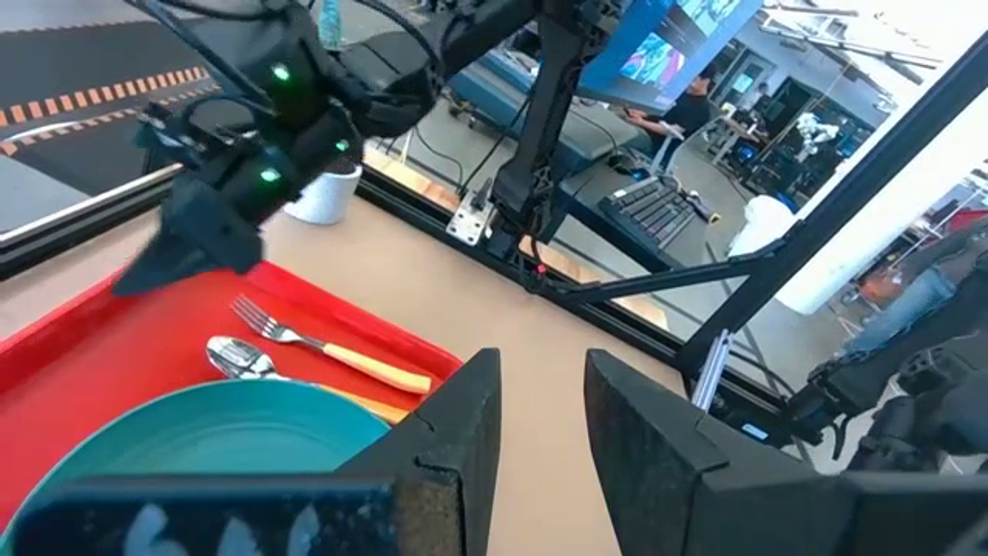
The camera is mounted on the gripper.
| jaw tip to the fork distance | 44.8 cm |
| jaw tip to the spoon distance | 43.0 cm |
